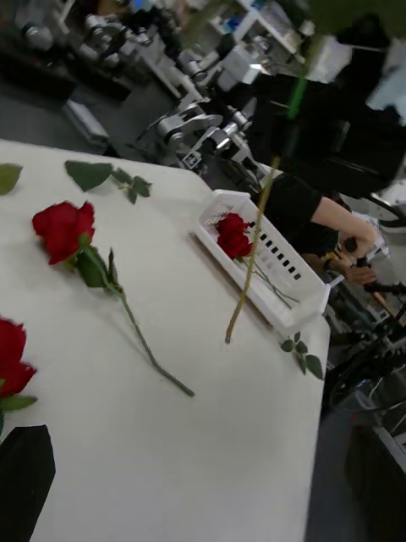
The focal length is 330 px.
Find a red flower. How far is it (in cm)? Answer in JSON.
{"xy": [61, 230], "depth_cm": 40.6}
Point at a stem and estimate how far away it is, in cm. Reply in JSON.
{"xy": [86, 251], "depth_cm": 43.9}
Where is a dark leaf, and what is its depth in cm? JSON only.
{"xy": [85, 175], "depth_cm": 60.6}
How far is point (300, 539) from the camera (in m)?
0.413
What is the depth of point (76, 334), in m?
0.383
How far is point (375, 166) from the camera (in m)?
0.218
